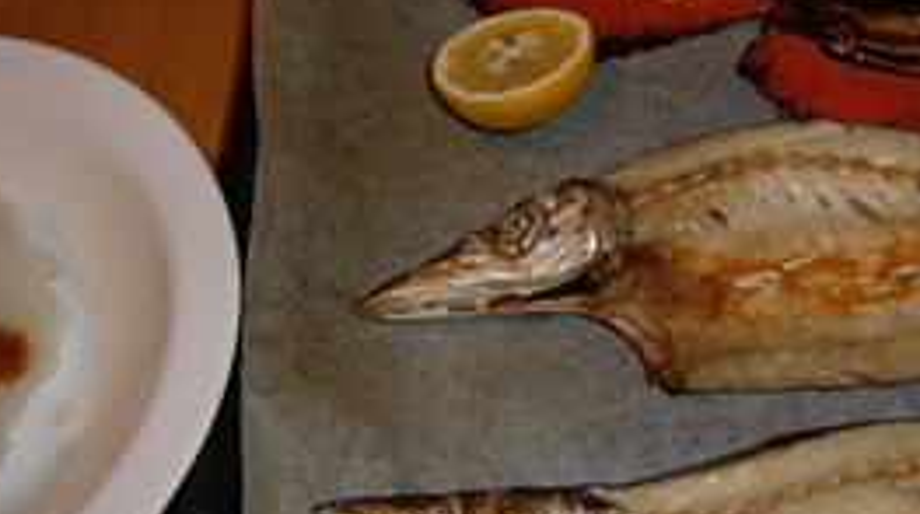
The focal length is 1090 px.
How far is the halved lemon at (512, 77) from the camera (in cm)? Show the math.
Edges: (428, 68), (593, 68)
Physical span ≈ 5.6 cm
Apparent span = 593 - 428 = 165 px
Distance from the camera = focal length · physical span / apparent span = 1090 · 5.6 / 165 = 37.0 cm
